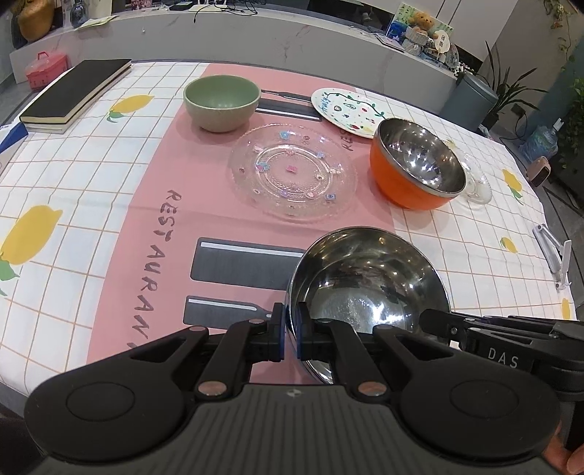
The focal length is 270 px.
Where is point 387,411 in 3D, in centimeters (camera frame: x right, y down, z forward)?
(2.1, 3.7, 5.0)

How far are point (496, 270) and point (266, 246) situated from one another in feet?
1.077

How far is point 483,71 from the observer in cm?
127.3

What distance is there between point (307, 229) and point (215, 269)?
0.327 feet

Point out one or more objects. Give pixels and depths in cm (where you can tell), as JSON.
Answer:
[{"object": "white clip", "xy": [555, 256]}, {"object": "white painted plate", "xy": [347, 110], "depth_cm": 40.4}, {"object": "black book", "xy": [77, 91]}, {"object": "green bowl", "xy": [222, 102]}, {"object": "clear glass plate", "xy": [292, 172]}, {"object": "plain steel bowl", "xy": [369, 289], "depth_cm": 20.2}]

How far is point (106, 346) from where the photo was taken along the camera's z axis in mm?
174

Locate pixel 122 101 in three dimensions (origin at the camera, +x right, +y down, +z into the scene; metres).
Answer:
(-0.271, -0.228, 0.327)

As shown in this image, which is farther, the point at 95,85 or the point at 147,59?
the point at 147,59

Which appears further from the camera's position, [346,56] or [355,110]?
[346,56]

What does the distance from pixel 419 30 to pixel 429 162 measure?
146.9 cm

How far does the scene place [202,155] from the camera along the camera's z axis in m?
0.296

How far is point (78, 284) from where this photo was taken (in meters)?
0.191

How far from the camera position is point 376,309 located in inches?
7.77

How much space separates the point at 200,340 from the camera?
0.087m

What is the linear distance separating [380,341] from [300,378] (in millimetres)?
136

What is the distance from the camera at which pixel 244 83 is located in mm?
314

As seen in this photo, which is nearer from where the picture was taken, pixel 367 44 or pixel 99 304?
pixel 99 304

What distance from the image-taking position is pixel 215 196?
0.271m
